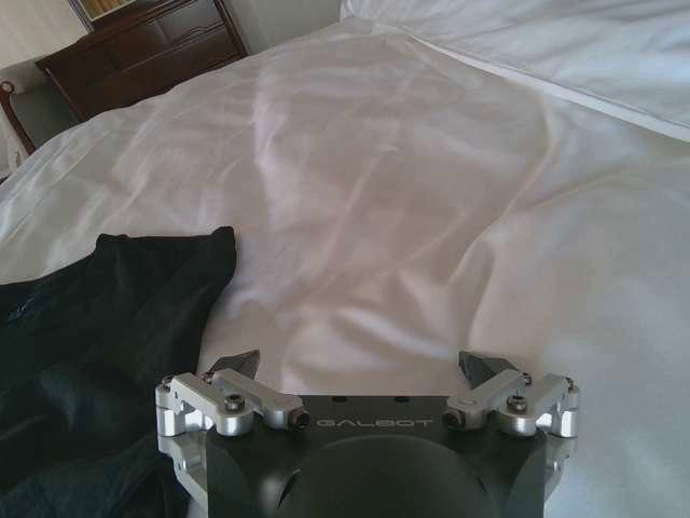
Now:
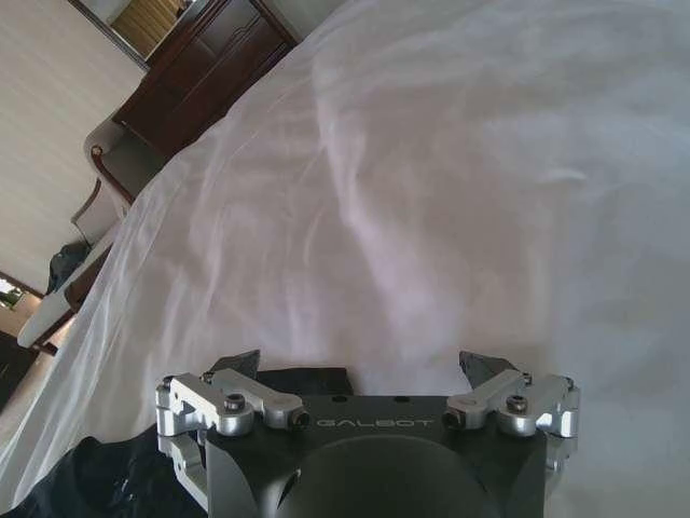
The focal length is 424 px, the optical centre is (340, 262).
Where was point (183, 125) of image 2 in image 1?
[114, 95]
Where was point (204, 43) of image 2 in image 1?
[160, 27]
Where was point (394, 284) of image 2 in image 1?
[279, 196]
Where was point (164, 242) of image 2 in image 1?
[85, 169]
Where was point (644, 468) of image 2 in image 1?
[374, 258]
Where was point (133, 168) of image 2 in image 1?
[40, 119]
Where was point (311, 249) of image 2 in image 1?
[226, 178]
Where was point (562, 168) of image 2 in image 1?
[391, 147]
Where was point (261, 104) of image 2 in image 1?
[207, 88]
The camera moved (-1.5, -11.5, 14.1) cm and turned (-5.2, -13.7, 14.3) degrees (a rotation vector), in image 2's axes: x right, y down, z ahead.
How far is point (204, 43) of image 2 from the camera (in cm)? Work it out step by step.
Same point in image 1: (160, 27)
Lens distortion: small
Without the rotation = (160, 27) rotated by (5.2, 13.7, -14.3) degrees = (210, 36)
Shift in y = 36 − 43 = -7 px, too small to triangulate
Estimated depth ≈ 243.4 cm
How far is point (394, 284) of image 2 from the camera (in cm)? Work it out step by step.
Same point in image 1: (279, 196)
Lens distortion: small
Without the rotation = (279, 196) rotated by (5.2, 13.7, -14.3) degrees = (360, 162)
Shift in y = 162 − 284 = -122 px
Pixels from centre = 162 − 262 = -100 px
Depth = (focal length × move down − pixels from centre × move ahead) ÷ shift = (424 × (-11.5) − (-100) × 14.1) ÷ (-122) = (-4876 − (-1410)) ÷ (-122) = -3466 ÷ (-122) = 28.4 cm
